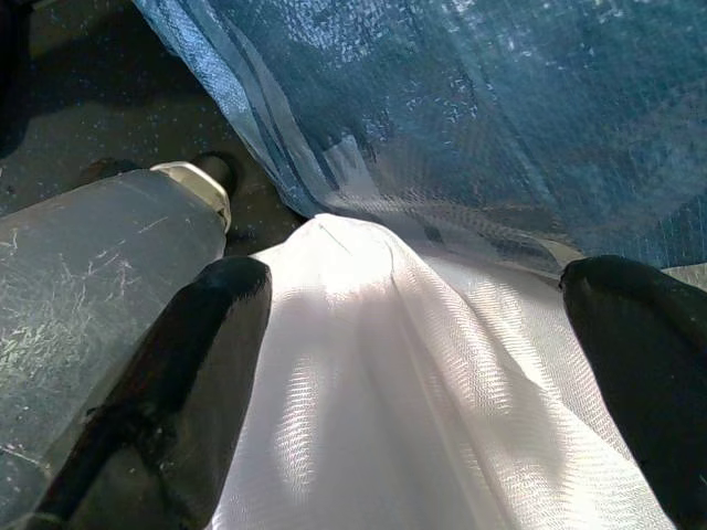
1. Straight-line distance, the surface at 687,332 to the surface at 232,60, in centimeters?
around 25.2 cm
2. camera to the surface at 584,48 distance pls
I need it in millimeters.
around 105 mm
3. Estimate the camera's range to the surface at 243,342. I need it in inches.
around 3.2 in
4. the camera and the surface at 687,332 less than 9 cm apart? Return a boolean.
true
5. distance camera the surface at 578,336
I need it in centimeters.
around 9.9 cm
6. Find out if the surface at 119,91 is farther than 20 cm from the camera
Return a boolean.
true
